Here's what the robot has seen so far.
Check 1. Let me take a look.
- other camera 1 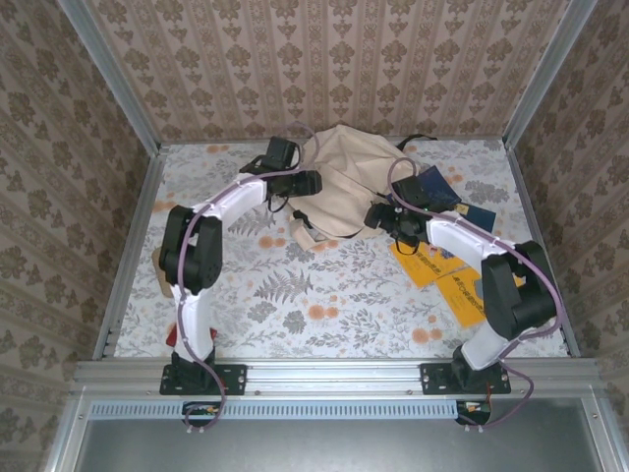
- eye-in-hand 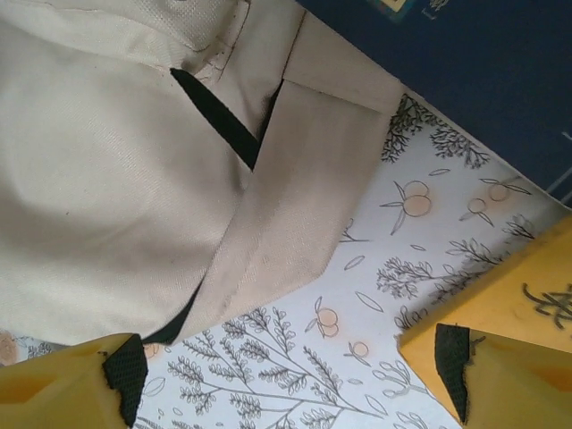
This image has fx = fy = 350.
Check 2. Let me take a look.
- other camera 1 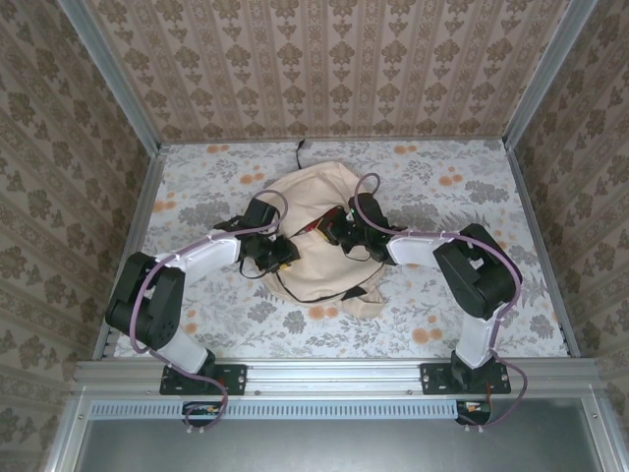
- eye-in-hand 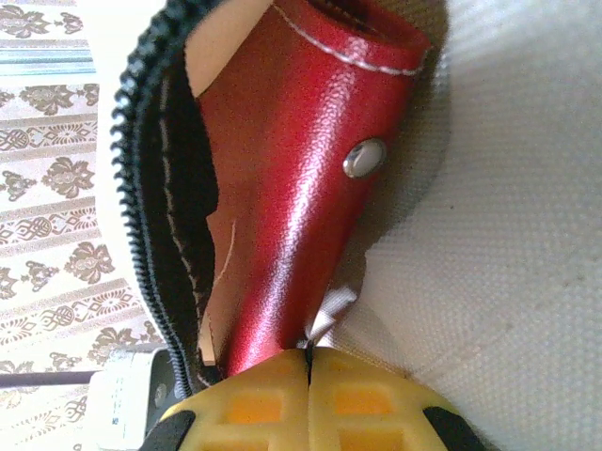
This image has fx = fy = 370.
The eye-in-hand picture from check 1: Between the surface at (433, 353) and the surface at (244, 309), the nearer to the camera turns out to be the surface at (433, 353).
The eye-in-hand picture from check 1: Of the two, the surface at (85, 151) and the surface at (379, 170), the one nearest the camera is the surface at (379, 170).
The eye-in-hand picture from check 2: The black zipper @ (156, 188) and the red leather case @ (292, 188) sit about 2.2 centimetres from each other.
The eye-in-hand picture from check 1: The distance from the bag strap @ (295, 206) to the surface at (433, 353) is 7.9 centimetres.
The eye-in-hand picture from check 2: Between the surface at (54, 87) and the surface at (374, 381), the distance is 71.6 centimetres.
